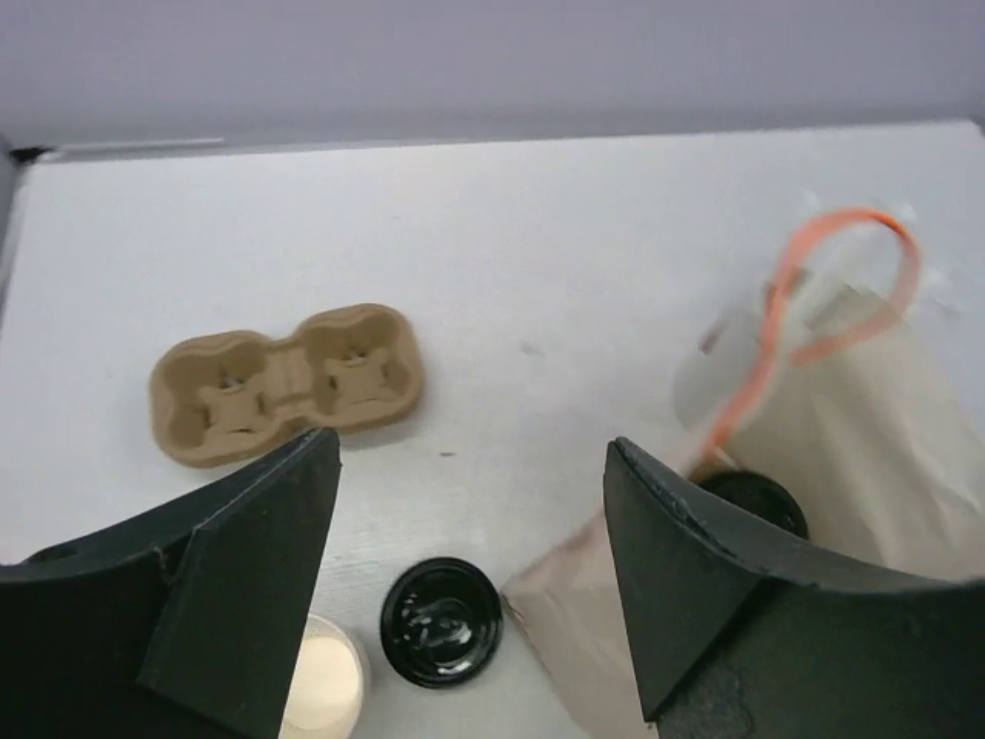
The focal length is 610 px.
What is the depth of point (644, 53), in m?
0.613
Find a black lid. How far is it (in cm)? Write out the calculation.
Pixel: (442, 611)
Edges: (441, 558), (441, 687)
Span in pixels = 687 − 558 = 129 px
True span ≈ 8.8 cm
Depth = focal length × true span ÷ span in pixels = 610 × 8.8 ÷ 129 = 41.6 cm
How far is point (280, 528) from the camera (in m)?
0.111
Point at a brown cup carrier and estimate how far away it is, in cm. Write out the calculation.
Pixel: (234, 393)
Edges: (152, 414), (418, 351)
Span in pixels = √((418 − 152)² + (414 − 351)²) = 273 px
True span ≈ 21.3 cm
Depth = focal length × true span ÷ span in pixels = 610 × 21.3 ÷ 273 = 47.6 cm
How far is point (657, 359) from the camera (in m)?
0.585
